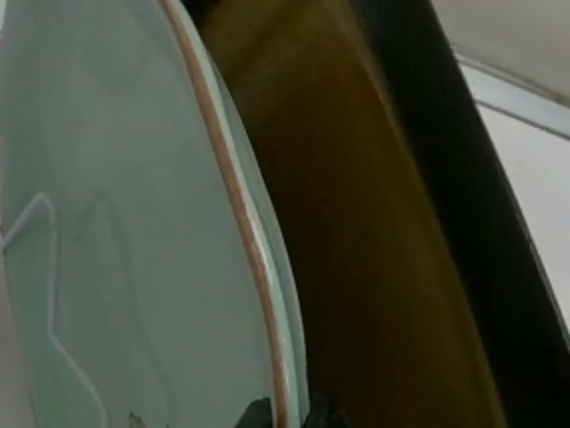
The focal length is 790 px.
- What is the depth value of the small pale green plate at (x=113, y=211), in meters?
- Looks like 0.214 m.
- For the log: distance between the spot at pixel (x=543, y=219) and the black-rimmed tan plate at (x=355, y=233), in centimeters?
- It's about 29.3 cm.
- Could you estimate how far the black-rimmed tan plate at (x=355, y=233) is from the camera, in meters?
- Around 0.174 m.
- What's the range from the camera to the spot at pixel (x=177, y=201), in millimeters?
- I'd say 184 mm.
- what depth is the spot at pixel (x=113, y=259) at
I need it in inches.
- I'd say 8.6 in.
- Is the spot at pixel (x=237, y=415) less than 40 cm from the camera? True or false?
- True
